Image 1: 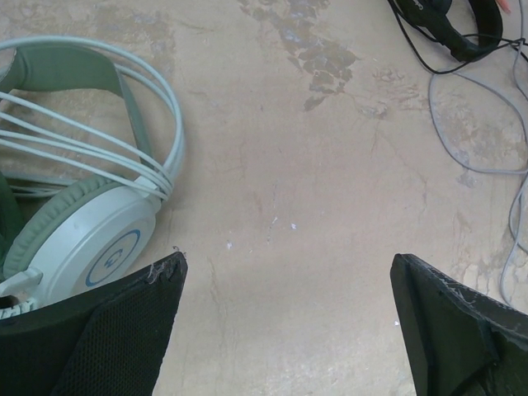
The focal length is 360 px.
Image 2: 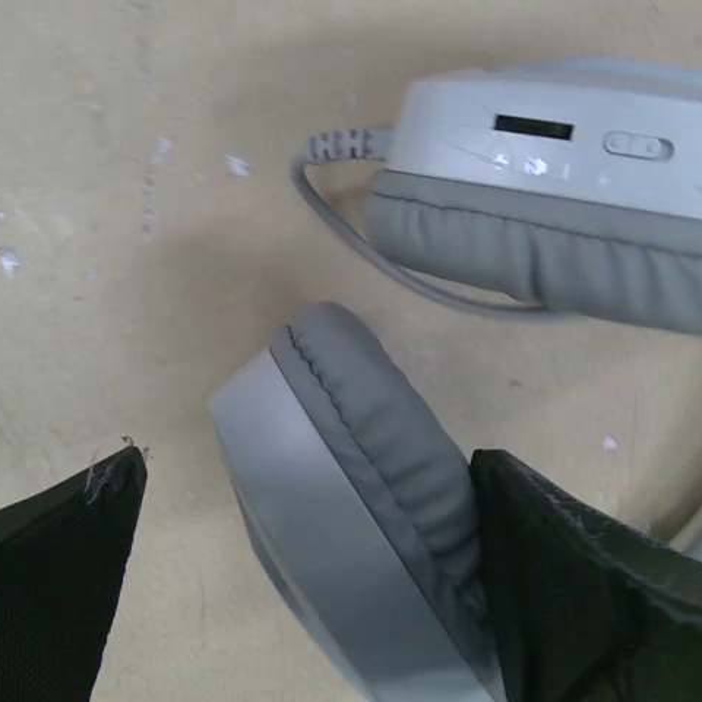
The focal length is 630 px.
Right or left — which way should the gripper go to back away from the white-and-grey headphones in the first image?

Right.

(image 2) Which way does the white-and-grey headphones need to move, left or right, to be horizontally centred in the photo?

Left.

